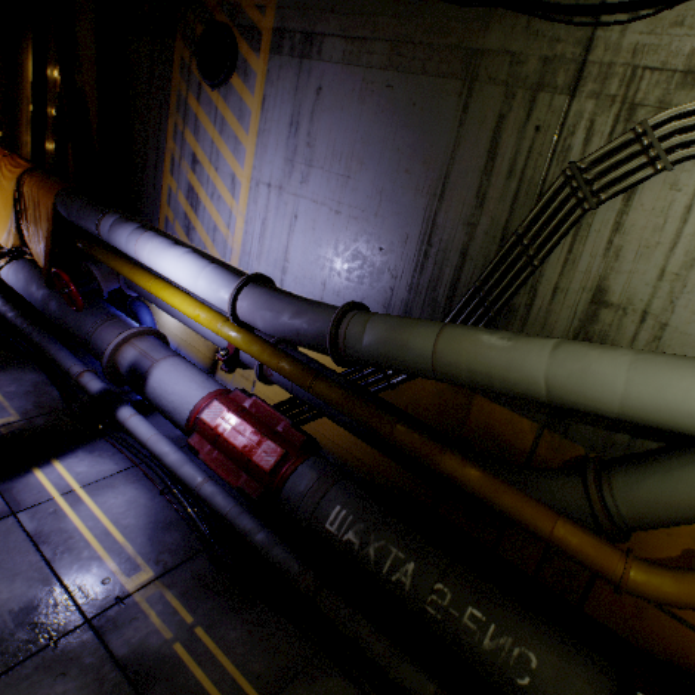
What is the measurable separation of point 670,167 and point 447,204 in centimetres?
199

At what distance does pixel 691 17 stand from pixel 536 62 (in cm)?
117

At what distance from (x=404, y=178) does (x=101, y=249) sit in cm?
479

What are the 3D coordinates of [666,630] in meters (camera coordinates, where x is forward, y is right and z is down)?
(4.20, 2.82, 2.47)

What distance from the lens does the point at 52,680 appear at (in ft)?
12.6

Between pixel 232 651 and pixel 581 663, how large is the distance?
2766mm

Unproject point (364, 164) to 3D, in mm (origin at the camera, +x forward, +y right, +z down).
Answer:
(5220, 207, -2100)

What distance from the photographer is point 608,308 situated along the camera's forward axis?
3.92 m

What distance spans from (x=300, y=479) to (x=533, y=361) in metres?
2.88

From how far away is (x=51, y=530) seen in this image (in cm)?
495

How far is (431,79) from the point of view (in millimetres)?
4508

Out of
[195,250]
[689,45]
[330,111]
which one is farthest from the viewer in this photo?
[195,250]

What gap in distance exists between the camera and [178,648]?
4.18 m

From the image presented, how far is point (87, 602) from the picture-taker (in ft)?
14.4

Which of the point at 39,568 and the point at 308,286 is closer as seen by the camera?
the point at 39,568

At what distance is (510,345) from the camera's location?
339 cm

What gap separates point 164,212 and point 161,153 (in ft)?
3.06

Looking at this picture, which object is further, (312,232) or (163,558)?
(312,232)

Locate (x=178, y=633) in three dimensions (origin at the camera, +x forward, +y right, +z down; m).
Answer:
(4.28, -1.36, 2.32)

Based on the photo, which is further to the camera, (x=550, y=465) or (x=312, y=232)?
(x=312, y=232)

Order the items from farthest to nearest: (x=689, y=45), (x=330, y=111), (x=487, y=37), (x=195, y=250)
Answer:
(x=195, y=250) > (x=330, y=111) > (x=487, y=37) > (x=689, y=45)

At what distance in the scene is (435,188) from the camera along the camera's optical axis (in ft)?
15.5

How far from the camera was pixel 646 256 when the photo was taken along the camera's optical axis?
3.65 meters
